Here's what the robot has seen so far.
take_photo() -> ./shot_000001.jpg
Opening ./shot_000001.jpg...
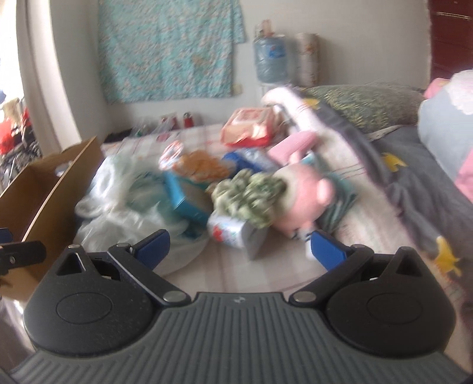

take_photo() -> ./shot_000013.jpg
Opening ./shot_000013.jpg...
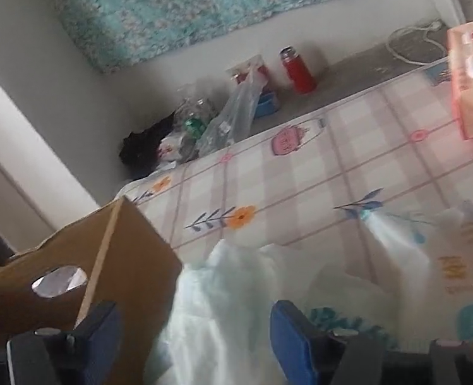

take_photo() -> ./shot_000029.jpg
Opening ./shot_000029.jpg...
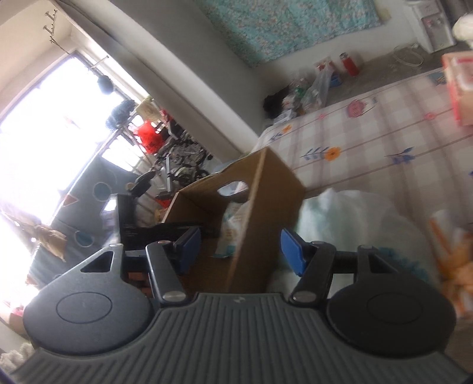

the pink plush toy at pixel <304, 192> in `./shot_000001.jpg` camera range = 270 millimeters
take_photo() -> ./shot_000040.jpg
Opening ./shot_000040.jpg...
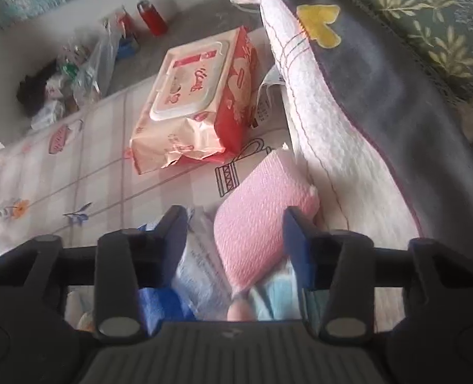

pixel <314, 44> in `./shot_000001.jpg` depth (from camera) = 1508 millimeters
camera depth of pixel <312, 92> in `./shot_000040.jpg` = 294 millimeters
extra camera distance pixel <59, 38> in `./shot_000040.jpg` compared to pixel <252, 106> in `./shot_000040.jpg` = 1365 millimeters
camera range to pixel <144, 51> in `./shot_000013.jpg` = 1940 millimeters
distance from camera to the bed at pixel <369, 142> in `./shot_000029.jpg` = 371 millimeters
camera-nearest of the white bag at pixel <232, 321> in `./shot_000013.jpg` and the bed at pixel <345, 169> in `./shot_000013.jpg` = The white bag
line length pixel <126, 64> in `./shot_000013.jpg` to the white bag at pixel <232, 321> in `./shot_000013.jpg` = 1885 millimeters
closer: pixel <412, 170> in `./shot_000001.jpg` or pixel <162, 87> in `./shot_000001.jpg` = Pixel <412, 170> in `./shot_000001.jpg`
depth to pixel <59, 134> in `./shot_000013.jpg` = 1702 millimeters
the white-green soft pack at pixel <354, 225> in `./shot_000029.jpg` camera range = 200 millimeters
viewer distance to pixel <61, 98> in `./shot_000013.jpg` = 1773 millimeters
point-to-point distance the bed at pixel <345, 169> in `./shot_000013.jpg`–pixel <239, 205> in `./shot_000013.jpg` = 141 millimeters
